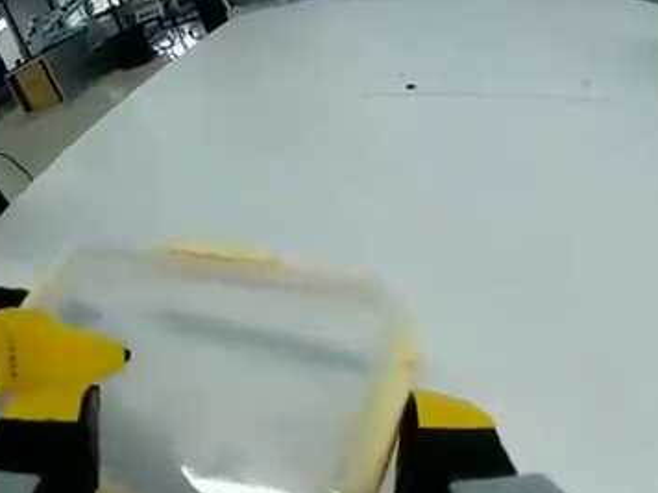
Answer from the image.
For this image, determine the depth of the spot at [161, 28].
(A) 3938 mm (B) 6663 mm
(A) 3938 mm
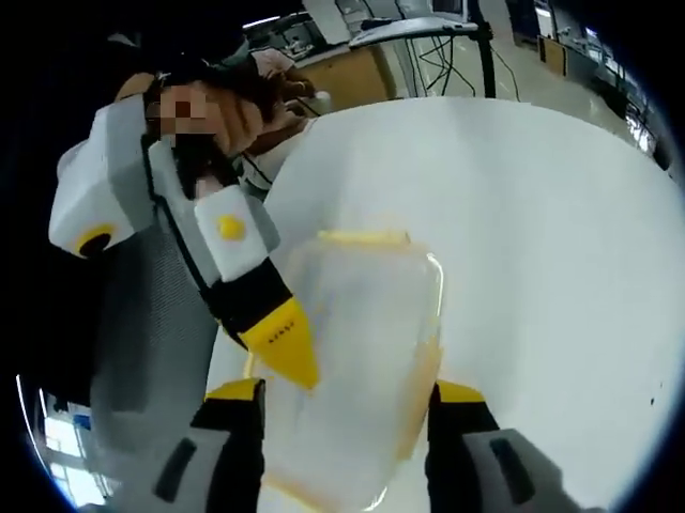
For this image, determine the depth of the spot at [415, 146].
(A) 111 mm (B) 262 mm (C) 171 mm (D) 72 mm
(B) 262 mm
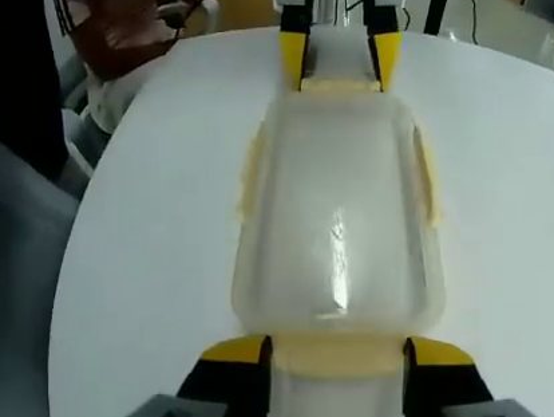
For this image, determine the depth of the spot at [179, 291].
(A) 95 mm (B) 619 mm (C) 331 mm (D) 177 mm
(D) 177 mm
